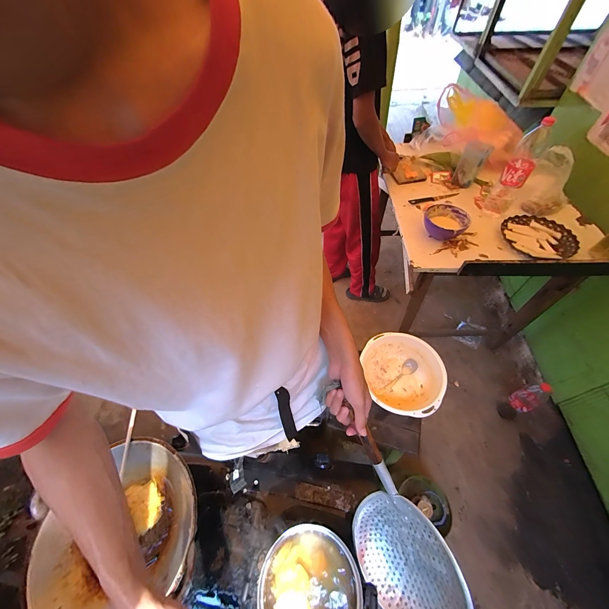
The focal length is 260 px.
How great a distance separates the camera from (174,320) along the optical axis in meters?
0.230

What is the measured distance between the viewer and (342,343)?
44.5 centimetres

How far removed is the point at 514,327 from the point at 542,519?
814 mm

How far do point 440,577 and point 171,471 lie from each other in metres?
0.558

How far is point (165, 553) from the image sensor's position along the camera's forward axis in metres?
0.529

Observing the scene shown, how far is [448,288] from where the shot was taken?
1767 millimetres

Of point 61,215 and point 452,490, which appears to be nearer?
point 61,215

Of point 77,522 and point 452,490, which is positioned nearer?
point 77,522

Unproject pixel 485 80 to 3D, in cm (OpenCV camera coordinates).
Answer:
(116.1, -143.3, 166.2)

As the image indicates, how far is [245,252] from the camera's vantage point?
24.0 centimetres

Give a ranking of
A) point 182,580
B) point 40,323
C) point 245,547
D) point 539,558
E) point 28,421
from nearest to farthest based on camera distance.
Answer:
point 40,323 → point 28,421 → point 182,580 → point 245,547 → point 539,558

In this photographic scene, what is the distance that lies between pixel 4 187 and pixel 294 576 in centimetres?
71.0

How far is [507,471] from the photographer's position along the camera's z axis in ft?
3.842

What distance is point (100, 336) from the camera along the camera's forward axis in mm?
207

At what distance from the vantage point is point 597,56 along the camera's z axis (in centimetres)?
105.8

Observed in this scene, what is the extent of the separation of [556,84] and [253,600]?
2.437 m

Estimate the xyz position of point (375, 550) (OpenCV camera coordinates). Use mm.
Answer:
(138, 478, 505)

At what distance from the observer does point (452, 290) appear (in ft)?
5.771

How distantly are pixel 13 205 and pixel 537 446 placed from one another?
1.780 m

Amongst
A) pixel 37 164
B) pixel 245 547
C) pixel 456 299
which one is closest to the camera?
pixel 37 164

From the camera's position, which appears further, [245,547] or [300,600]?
[245,547]

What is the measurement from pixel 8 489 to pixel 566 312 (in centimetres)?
274.7

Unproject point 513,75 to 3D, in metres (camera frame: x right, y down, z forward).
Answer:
(1.147, -1.257, 1.423)
